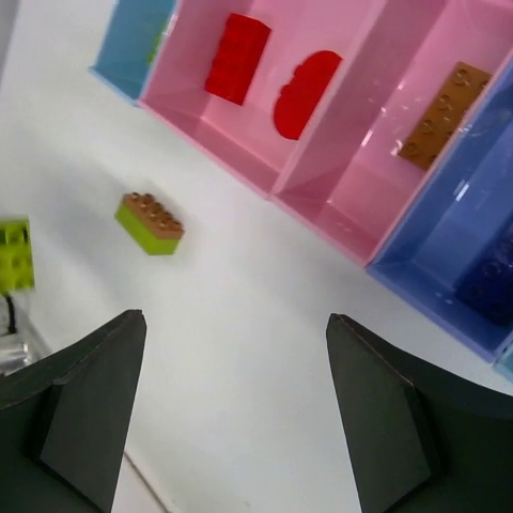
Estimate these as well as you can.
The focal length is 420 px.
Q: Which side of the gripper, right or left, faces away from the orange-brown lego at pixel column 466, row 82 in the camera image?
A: left
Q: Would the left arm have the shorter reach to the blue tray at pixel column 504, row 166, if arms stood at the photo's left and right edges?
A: no
